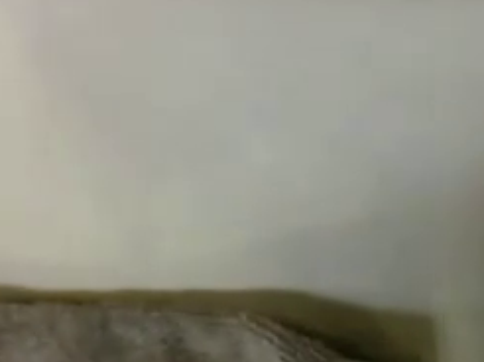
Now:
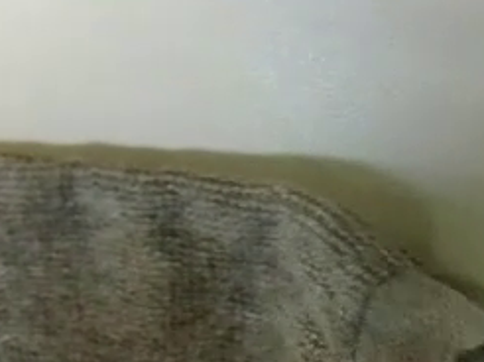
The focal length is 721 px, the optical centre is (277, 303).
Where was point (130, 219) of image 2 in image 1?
[150, 343]
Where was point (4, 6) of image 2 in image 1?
[53, 192]
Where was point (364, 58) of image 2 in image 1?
[307, 211]
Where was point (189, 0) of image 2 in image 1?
[180, 182]
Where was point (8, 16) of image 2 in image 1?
[57, 199]
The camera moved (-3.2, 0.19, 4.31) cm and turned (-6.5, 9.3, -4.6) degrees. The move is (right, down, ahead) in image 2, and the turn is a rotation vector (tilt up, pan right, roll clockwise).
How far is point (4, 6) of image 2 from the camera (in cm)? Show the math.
Match in image 1: (53, 192)
Lens distortion: too large to triangulate
Depth ≈ 12.3 cm
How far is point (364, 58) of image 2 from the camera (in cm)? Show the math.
Match in image 1: (307, 211)
Lens distortion: too large to triangulate
Depth ≈ 11.8 cm
